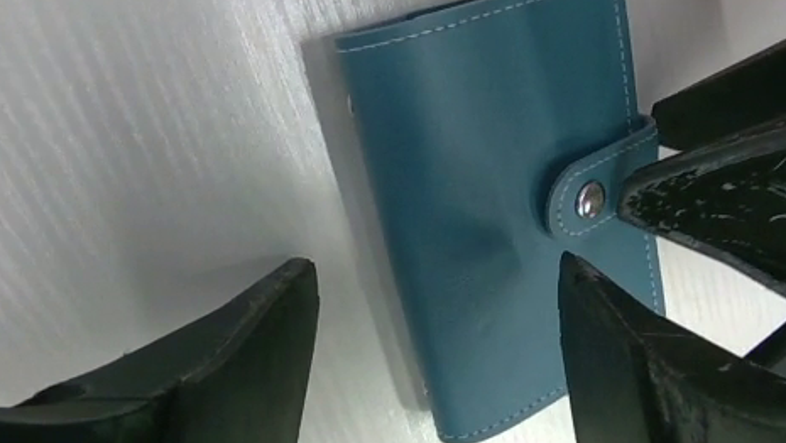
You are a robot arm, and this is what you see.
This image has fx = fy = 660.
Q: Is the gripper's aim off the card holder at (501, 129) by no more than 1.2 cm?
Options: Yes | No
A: No
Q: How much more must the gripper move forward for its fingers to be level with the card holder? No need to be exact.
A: 3 cm.
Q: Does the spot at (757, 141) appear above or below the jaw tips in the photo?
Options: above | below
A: above
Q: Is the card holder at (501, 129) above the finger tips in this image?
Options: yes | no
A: yes
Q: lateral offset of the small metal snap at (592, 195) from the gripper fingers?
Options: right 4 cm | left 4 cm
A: right 4 cm
